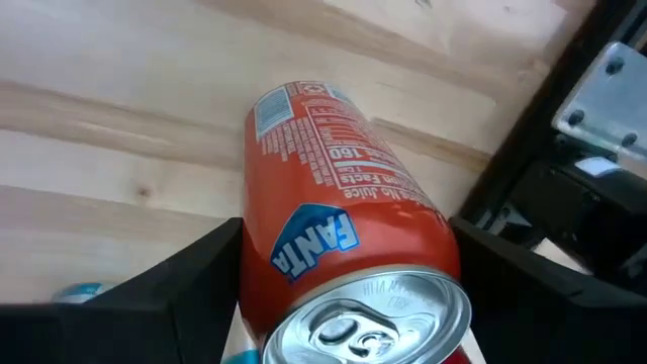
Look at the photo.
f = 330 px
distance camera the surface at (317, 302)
7.0 cm.
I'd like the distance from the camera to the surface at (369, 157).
9.4 cm.
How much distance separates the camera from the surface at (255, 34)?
14.9 cm.
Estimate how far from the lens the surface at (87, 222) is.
18.1 cm.
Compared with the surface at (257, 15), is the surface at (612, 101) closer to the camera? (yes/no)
No.
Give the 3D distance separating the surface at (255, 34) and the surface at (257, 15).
0.8 cm.
